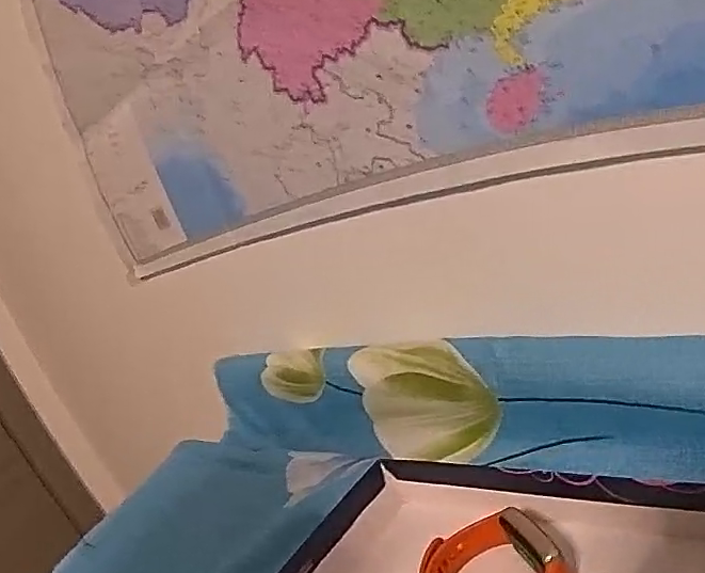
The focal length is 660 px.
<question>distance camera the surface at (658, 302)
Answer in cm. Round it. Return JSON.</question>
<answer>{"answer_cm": 30}</answer>
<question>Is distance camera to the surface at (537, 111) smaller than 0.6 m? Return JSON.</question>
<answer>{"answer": true}</answer>
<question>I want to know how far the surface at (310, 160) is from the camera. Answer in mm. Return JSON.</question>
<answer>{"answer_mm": 427}</answer>
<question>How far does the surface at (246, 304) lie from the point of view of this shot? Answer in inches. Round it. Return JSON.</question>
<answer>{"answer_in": 22}</answer>
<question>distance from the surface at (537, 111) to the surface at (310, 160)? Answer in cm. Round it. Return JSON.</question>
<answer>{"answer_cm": 17}</answer>
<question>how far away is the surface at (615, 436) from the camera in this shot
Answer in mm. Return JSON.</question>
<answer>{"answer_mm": 313}</answer>
